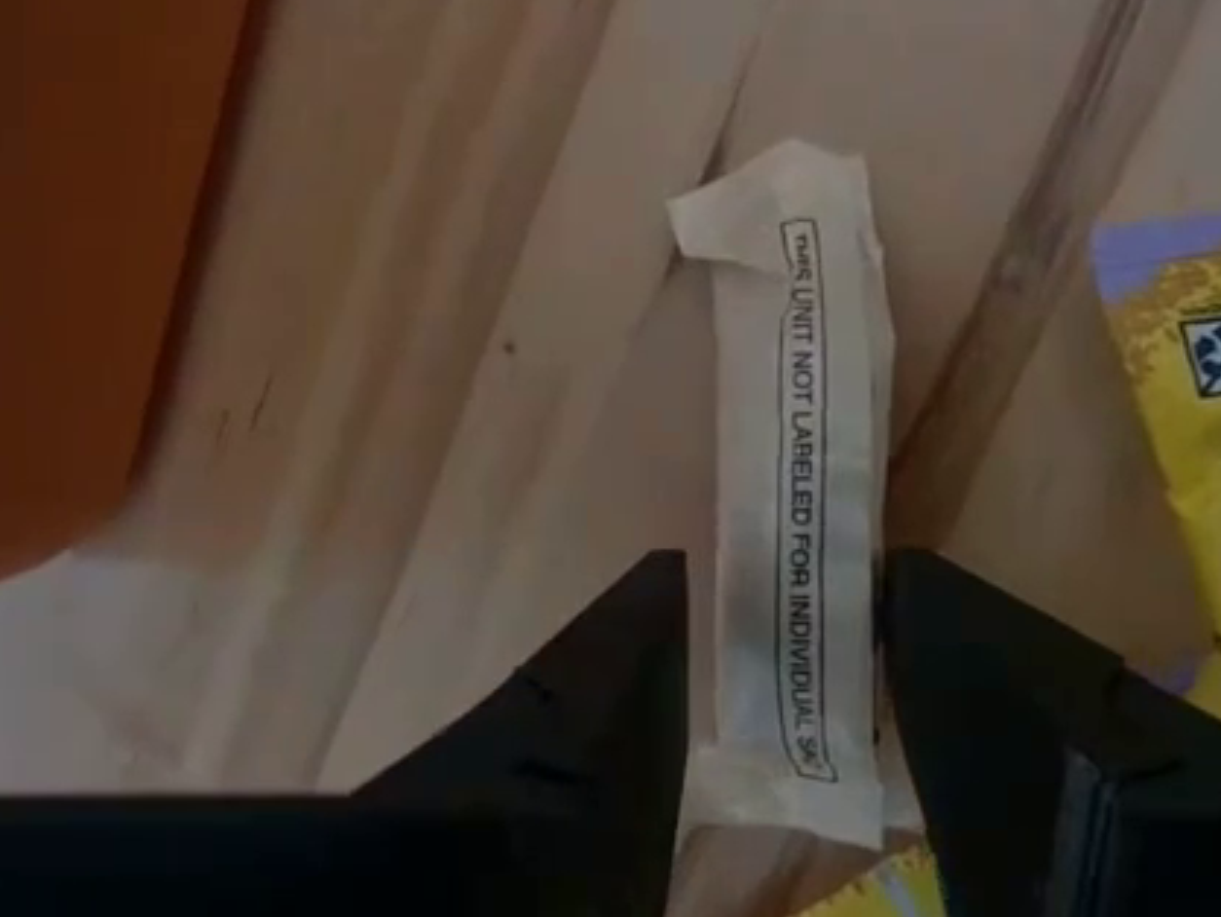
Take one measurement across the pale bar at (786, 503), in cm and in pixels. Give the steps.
True size ≈ 8.5 cm
Opposite edges: (778, 144), (794, 827)
Size in the image = √((794 - 778)² + (827 - 144)²) = 683 px
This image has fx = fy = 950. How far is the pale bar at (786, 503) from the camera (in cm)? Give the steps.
Distance = focal length · true size / size in the image = 950 · 8.5 / 683 = 11.8 cm
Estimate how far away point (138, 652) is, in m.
0.156
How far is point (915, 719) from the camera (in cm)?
9.3
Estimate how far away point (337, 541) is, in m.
0.144
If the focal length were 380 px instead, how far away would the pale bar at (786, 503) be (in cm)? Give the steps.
Distance = focal length · true size / size in the image = 380 · 8.5 / 683 = 4.7 cm
